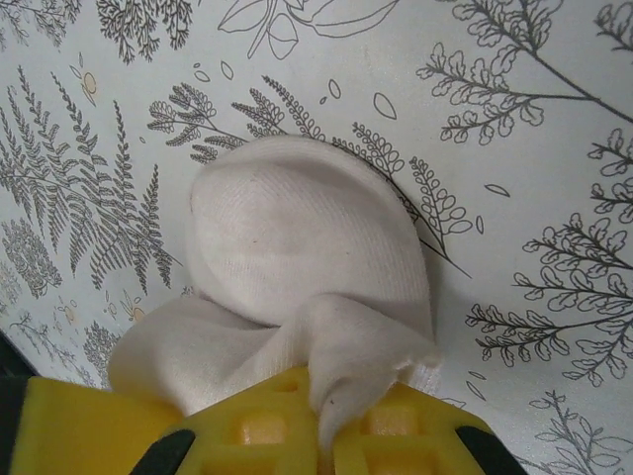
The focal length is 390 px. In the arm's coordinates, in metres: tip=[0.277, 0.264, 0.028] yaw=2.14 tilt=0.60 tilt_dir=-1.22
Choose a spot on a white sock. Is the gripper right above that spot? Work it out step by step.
White sock: pixel (297, 237)
Spot straight below the gripper: (360, 346)
Gap right in the image ≈ -0.012 m
Gap up in the image ≈ 0.034 m
Image right, in the arm's axes = (cos(yaw), sin(yaw)) = (cos(2.14), sin(2.14)) = (-0.539, 0.842)
Image up, in the arm's axes = (-sin(yaw), cos(yaw)) = (-0.842, -0.539)
Move = gap right * image right + gap up * image up = -0.012 * (-0.539, 0.842) + 0.034 * (-0.842, -0.539) = (-0.022, -0.028) m
Target = tip + move = (0.277, 0.264) + (-0.022, -0.028) = (0.255, 0.236) m
Distance to move = sqrt((-0.022)^2 + (-0.028)^2) = 0.036 m
Lined up (within 0.02 m)? 0.036 >= 0.02, so no
